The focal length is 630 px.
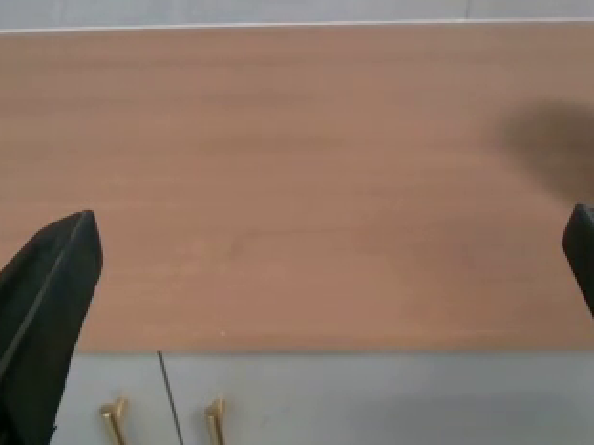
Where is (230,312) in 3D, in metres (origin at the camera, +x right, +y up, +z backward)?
(-0.048, -0.064, -0.440)

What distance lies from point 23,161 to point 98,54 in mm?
286

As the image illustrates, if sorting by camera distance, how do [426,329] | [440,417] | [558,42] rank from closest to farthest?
[426,329], [440,417], [558,42]

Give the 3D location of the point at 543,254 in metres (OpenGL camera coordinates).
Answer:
(0.194, -0.026, -0.492)

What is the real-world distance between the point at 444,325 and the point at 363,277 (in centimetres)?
7.1

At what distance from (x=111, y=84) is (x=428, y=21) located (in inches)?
18.48

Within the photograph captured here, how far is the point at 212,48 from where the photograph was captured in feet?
2.848

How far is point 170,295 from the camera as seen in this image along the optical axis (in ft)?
1.492

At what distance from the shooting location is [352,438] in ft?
1.719

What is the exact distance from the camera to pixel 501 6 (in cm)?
91.8

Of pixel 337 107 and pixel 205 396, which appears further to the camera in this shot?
pixel 337 107

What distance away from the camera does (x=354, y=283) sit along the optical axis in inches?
18.29

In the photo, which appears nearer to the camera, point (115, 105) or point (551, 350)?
point (551, 350)

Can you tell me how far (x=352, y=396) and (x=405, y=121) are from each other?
1.072ft

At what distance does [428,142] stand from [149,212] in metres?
0.291

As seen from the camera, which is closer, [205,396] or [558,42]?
[205,396]

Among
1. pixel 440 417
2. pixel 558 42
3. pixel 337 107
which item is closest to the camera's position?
pixel 440 417

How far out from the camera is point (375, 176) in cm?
58.7

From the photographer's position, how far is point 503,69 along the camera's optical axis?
0.808 m

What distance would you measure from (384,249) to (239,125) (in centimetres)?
25.6

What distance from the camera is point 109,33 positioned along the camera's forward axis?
3.008ft

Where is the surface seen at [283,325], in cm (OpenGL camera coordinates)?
(-1.0, -7.2, -42.9)

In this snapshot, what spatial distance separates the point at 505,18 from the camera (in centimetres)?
93.2
